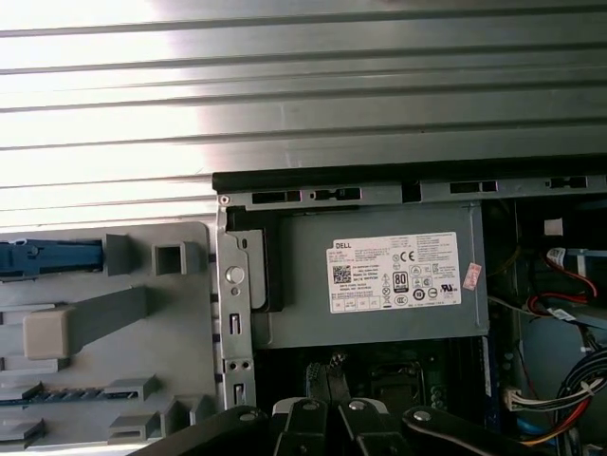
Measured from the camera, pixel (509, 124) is 38.1 centimetres away.
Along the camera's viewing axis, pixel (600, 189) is 21.3 centimetres out.
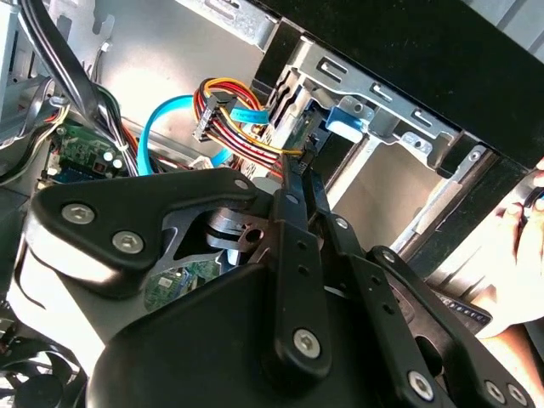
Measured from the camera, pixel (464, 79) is 13.1 centimetres away.
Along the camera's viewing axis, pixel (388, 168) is 25.0 centimetres out.
